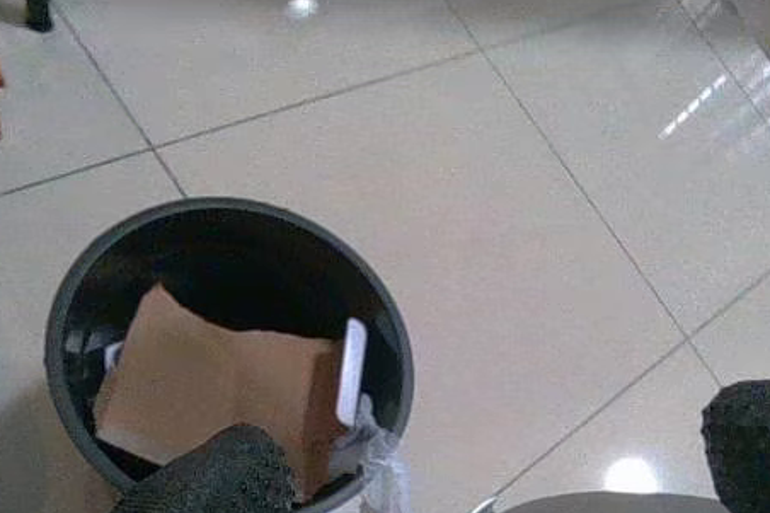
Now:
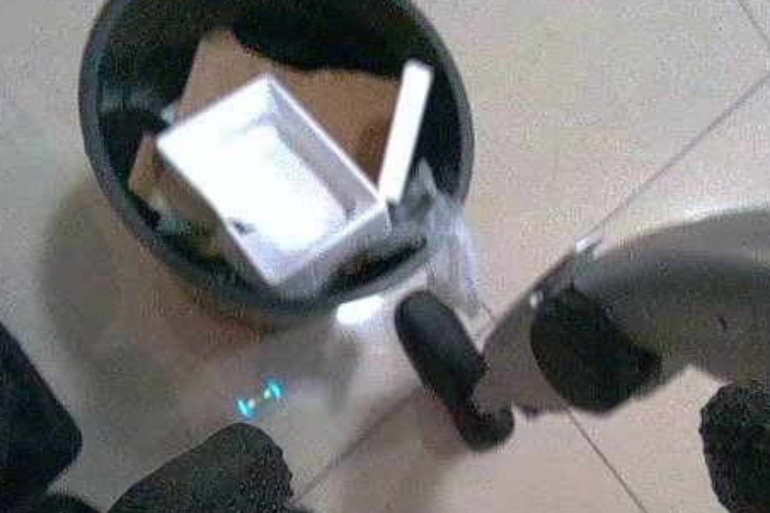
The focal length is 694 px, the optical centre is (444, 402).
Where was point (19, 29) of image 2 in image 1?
[6, 248]
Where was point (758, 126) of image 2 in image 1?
[671, 388]
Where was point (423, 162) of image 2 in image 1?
[365, 397]
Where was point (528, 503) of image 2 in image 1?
out of view
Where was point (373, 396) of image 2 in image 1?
out of view
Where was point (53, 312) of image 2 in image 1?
out of view
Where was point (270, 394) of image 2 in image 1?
out of view
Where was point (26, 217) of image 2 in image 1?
out of view
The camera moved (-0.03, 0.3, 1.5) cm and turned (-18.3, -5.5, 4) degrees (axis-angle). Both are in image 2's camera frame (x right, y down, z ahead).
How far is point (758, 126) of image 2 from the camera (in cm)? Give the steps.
Same point in image 1: (671, 388)
Lens distortion: small
Without the rotation = (671, 388) rotated by (18.3, 5.5, -4) degrees = (756, 131)
Disparity in y = 131 − 126 = 5 px, too small to triangulate
Estimated depth ≈ 84.2 cm
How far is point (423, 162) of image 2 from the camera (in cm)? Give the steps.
Same point in image 1: (365, 397)
Lens distortion: small
Without the rotation = (365, 397) rotated by (18.3, 5.5, -4) degrees = (422, 171)
Disparity in y = 171 − 162 = 9 px, too small to triangulate
Estimated depth ≈ 48.6 cm
